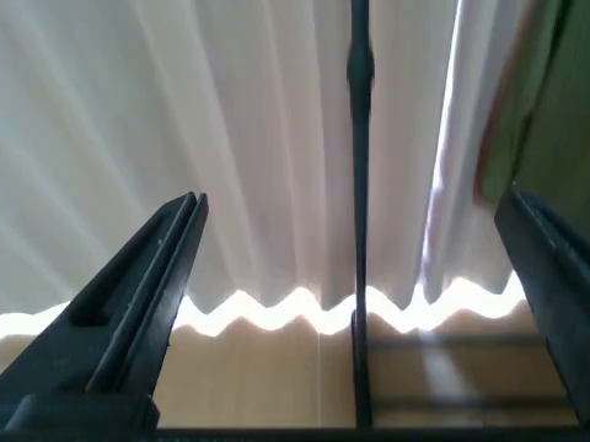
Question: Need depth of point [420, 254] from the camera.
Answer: 98.8 cm

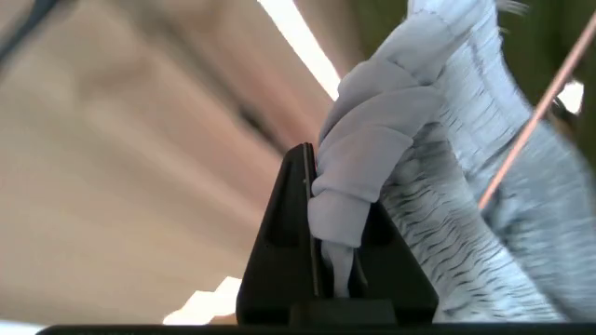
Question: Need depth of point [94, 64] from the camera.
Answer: 55.5 cm

